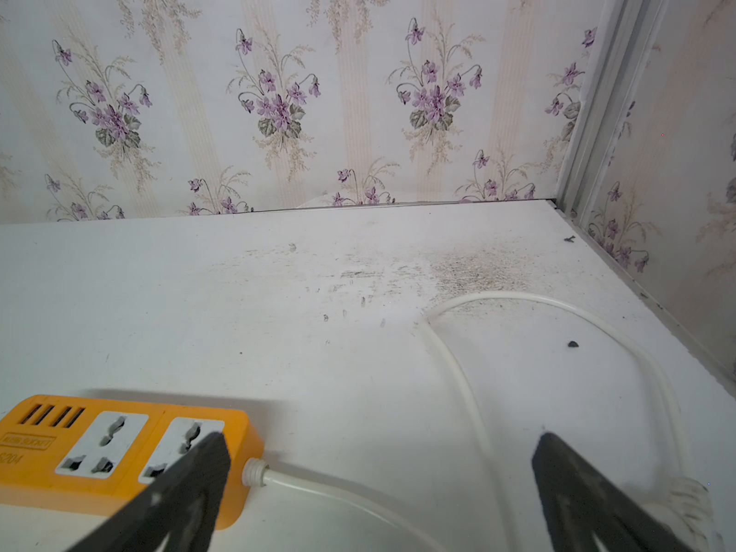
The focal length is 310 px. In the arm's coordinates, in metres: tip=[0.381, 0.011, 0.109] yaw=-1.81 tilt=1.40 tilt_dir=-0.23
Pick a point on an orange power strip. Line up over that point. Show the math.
Orange power strip: pixel (70, 455)
Spot straight below the gripper: below the image
Offset right in the image: about -0.177 m
Offset up in the image: about 0.037 m
Image right, in the arm's axes = (cos(yaw), sin(yaw)) = (cos(-1.81), sin(-1.81)) = (-0.237, -0.972)
Image up, in the arm's axes = (-sin(yaw), cos(yaw)) = (0.972, -0.237)
Move = offset right * image right + offset up * image up = -0.177 * (-0.237, -0.972) + 0.037 * (0.972, -0.237) = (0.078, 0.163) m
Target = tip + move = (0.381, 0.011) + (0.078, 0.163) = (0.459, 0.174) m
Length of the move = sqrt(0.078^2 + 0.163^2) = 0.181 m
Lined up before moving (within 0.02 m)? 0.181 >= 0.02, so no
